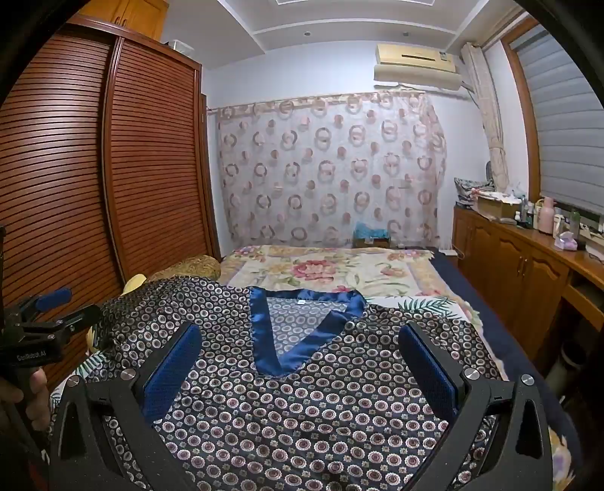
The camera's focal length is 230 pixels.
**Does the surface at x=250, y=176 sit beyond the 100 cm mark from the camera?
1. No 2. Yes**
2

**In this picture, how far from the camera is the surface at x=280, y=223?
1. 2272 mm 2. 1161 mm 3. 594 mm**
1

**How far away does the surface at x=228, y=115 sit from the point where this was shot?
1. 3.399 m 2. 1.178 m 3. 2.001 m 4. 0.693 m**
3

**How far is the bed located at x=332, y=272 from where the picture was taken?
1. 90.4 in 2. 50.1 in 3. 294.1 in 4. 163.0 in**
2

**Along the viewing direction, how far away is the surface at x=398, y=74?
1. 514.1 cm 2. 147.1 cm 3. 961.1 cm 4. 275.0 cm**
2

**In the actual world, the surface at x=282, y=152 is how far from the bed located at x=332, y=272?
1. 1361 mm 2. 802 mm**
1

